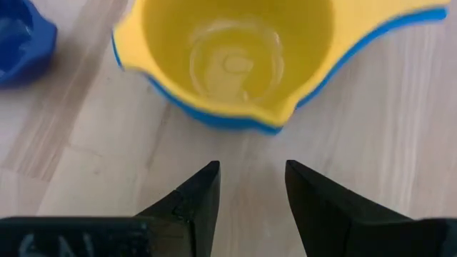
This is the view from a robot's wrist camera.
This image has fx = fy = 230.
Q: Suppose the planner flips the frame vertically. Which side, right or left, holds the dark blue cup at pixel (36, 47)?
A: left
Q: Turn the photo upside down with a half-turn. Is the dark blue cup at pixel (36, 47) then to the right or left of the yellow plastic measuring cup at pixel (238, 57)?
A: right
